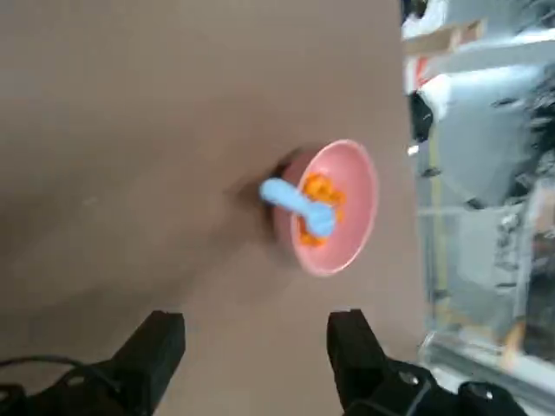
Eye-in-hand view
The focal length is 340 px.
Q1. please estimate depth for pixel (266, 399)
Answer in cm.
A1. About 39.2 cm from the camera.

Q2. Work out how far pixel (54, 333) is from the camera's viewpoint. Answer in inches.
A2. Somewhere near 8.6 in.

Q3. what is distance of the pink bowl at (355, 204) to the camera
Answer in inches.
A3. Roughly 15.4 in from the viewpoint.

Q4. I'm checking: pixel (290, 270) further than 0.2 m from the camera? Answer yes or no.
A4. Yes

